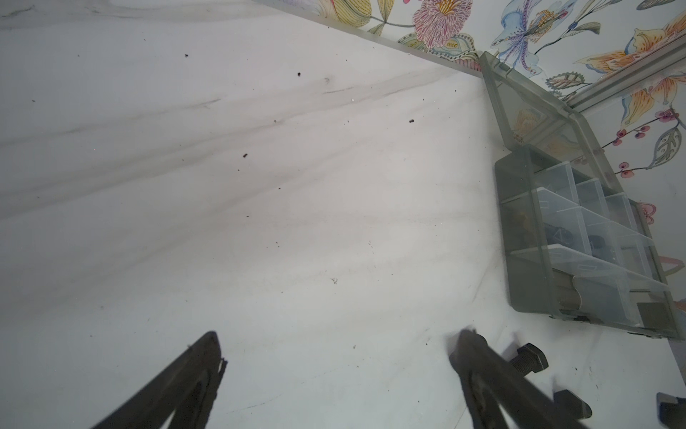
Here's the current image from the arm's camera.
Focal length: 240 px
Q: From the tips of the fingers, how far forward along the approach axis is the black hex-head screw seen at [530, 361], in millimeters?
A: 91
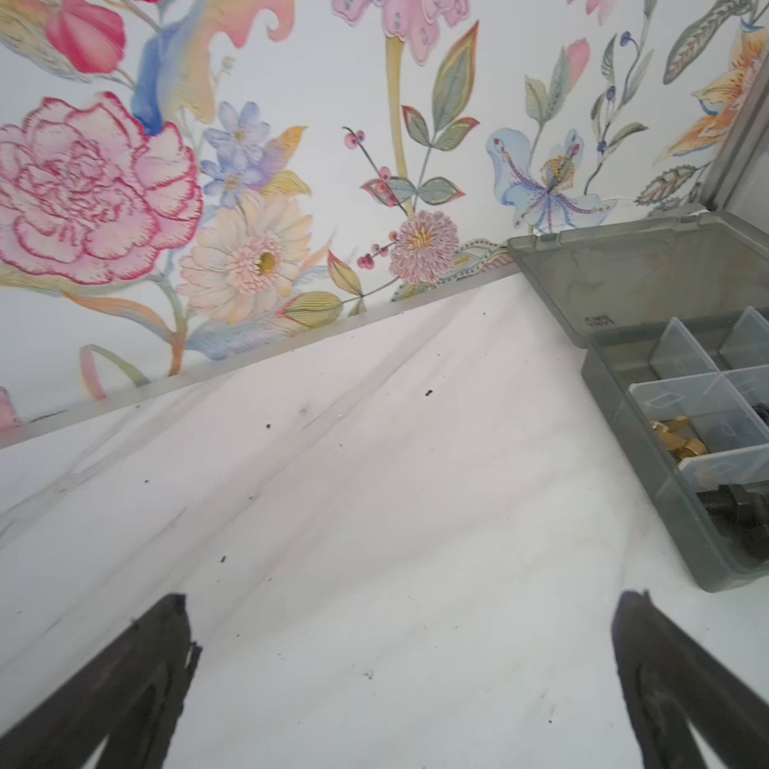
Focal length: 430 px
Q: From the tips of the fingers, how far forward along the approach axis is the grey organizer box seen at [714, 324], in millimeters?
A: 304
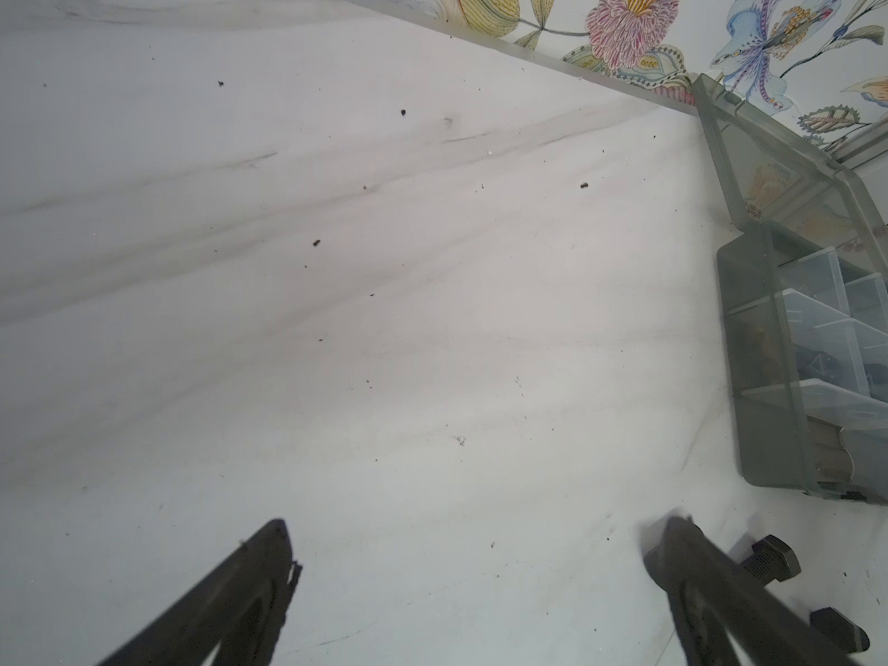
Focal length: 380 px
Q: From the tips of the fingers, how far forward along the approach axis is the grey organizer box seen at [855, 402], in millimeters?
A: 161
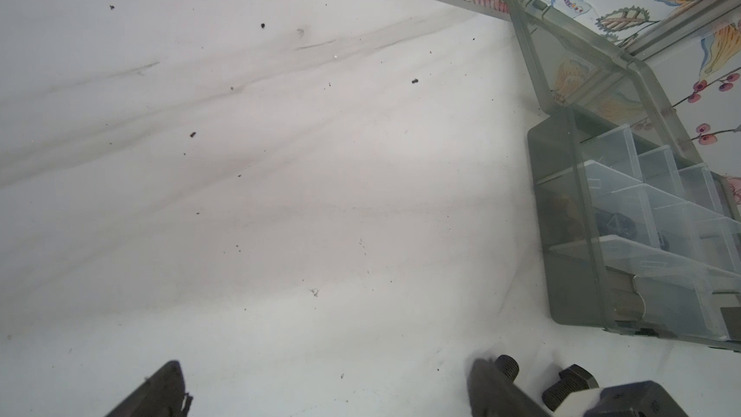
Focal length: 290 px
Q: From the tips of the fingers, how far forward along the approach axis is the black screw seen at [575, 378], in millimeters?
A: 89
